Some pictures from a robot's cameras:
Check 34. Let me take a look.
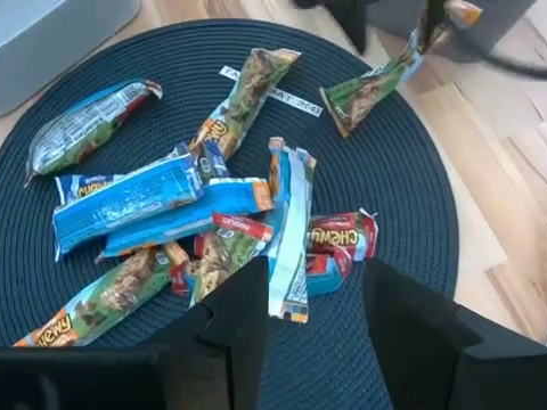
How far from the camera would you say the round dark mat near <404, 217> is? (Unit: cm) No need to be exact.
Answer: 28 cm
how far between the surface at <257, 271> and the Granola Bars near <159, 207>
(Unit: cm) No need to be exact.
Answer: 18 cm
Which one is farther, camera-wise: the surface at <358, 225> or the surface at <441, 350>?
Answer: the surface at <358, 225>
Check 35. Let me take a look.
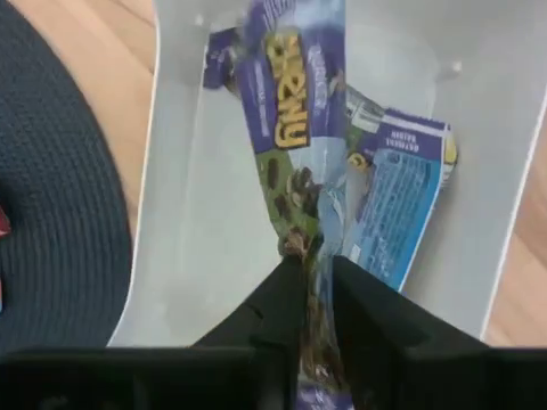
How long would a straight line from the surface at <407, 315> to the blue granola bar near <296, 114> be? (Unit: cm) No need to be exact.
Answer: 6 cm
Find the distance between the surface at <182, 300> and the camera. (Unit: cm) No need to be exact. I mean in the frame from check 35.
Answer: 21 cm
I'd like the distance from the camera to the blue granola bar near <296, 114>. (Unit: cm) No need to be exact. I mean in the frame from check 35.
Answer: 11 cm
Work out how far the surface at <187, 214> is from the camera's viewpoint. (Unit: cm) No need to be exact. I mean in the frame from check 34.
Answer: 26 cm
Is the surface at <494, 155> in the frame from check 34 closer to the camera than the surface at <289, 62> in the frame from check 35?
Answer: no
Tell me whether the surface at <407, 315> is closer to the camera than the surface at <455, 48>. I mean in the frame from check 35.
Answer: yes
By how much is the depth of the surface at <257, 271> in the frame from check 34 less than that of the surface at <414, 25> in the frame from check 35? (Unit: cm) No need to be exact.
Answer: 9 cm
